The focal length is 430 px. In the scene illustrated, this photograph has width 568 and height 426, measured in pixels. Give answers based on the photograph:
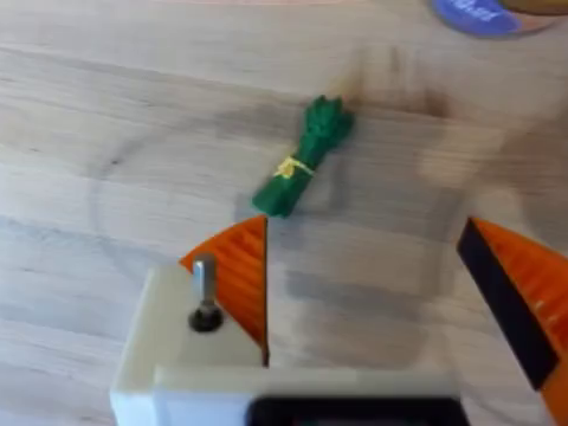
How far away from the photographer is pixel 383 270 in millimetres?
342

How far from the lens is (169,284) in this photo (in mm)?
141

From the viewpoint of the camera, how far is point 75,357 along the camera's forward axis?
369mm

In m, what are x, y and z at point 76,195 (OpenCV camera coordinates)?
(-0.172, -0.014, 0.348)

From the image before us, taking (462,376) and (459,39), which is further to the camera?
(462,376)

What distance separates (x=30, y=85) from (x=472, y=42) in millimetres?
342

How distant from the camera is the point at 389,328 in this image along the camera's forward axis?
0.35 m

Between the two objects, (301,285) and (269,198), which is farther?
(301,285)

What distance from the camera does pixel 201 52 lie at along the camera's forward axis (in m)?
0.33

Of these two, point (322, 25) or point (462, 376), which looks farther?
point (462, 376)

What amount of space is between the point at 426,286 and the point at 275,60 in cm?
20.9

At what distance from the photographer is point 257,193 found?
1.097 ft

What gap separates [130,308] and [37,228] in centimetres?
10.4

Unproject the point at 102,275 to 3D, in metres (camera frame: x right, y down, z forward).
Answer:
(-0.154, 0.053, 0.356)

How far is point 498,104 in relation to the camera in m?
0.32

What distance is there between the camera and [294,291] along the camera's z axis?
34.8cm

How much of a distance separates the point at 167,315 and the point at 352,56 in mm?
259

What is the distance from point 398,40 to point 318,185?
0.392 feet

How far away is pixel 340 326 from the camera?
0.35m

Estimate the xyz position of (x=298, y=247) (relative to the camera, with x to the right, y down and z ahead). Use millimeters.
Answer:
(11, 28, 343)

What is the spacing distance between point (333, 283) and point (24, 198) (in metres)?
0.27
